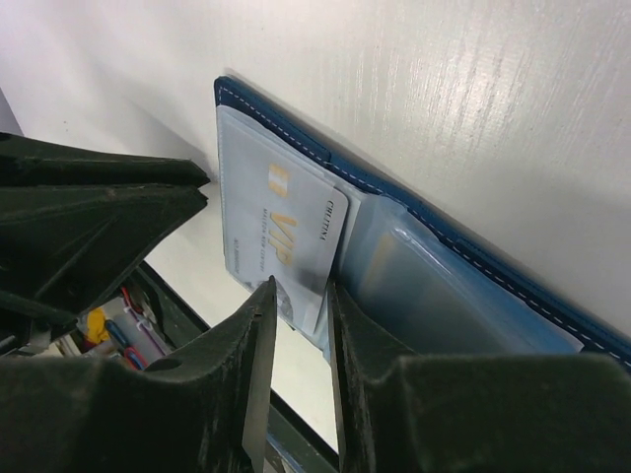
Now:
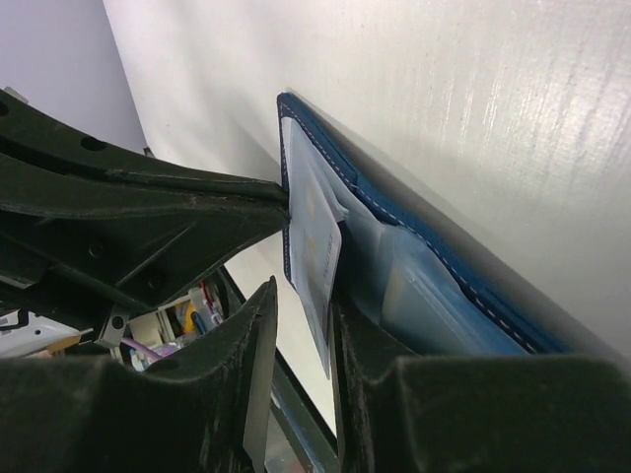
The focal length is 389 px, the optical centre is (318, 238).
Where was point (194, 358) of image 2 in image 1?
on the gripper
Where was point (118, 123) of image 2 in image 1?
out of view
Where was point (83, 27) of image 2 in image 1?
out of view
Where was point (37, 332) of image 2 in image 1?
out of view
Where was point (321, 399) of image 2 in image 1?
[294, 395]
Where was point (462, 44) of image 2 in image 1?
[497, 80]
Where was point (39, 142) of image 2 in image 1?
out of view
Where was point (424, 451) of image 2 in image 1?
on the gripper
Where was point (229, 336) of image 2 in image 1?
on the gripper
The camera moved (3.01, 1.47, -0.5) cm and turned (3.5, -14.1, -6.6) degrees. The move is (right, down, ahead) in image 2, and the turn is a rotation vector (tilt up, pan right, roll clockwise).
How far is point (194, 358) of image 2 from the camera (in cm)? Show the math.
Same point in image 1: it moves with the camera, so can't triangulate
Depth by eye ≈ 7.8 cm
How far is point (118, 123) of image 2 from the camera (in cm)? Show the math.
Same point in image 1: out of view, so can't triangulate
Depth by eye ≈ 64.2 cm
